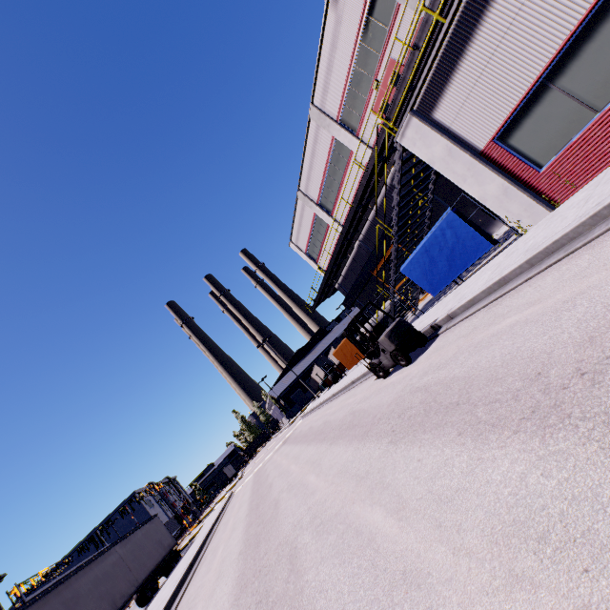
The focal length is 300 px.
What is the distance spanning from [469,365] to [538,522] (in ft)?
11.2

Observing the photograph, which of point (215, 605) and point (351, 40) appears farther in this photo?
point (351, 40)

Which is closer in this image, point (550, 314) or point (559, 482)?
point (559, 482)

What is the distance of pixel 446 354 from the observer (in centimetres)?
677

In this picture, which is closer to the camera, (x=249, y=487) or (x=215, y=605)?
(x=215, y=605)

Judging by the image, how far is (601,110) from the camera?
21.7 feet

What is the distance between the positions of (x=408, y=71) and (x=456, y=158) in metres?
6.94

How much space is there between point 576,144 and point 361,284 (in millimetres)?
21909

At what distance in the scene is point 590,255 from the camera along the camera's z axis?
14.8ft

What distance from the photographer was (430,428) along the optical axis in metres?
4.41

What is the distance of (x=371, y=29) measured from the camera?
1616cm

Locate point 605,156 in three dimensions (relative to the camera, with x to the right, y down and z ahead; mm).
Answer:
(6871, -3386, 6969)

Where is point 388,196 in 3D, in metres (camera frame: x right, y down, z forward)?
(6.03, -7.83, 22.06)

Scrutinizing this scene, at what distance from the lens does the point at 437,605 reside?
2.08 m

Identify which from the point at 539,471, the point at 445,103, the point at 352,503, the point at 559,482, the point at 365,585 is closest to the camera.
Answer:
the point at 559,482

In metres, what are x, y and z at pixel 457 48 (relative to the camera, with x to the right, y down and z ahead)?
(3.82, -6.41, 7.61)

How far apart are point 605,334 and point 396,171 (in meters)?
9.87

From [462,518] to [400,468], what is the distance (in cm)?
174

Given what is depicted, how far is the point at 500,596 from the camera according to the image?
1780mm

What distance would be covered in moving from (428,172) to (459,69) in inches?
202

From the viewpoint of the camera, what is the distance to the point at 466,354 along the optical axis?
5652 millimetres

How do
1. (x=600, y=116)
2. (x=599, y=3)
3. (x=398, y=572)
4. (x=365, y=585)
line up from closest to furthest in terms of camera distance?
(x=398, y=572)
(x=365, y=585)
(x=599, y=3)
(x=600, y=116)

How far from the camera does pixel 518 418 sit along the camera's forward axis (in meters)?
2.91
